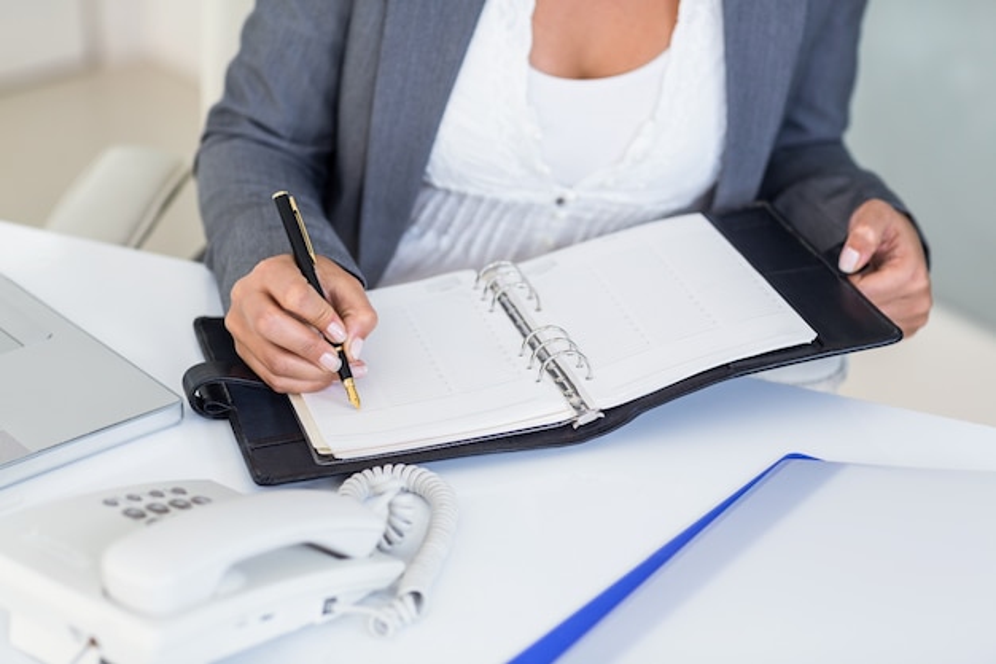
(1) Estimate the camera's range to the black pen.
[A] 36.5 cm
[B] 113.5 cm
[C] 64.4 cm
Solution: B
(2) Check the length of the black pen.
[A] 13.0 cm
[B] 23.9 cm
[C] 44.0 cm
Solution: A
(3) What distance is the coiled phone cord from the camera at?
[A] 105.2 cm
[B] 216.9 cm
[C] 51.0 cm
[D] 447.2 cm
Solution: A
